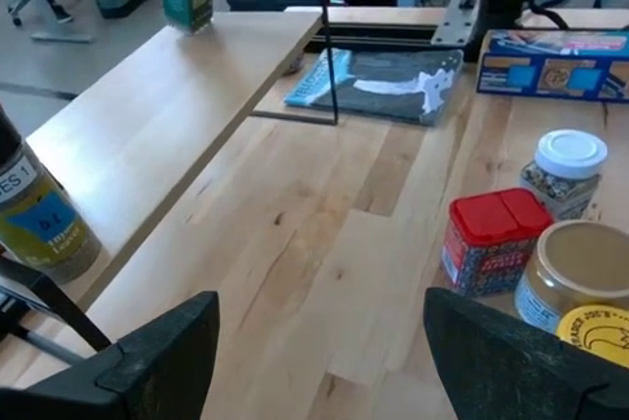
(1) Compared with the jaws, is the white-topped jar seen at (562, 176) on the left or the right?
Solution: I'm going with right.
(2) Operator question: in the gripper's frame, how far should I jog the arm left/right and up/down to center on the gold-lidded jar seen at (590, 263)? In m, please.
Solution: It's 0.175 metres right and 0.045 metres down in the gripper's frame.
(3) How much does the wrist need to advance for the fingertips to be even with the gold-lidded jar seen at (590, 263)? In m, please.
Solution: Roughly 0.130 metres.
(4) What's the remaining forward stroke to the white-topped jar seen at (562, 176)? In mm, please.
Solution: 212 millimetres along the approach axis.
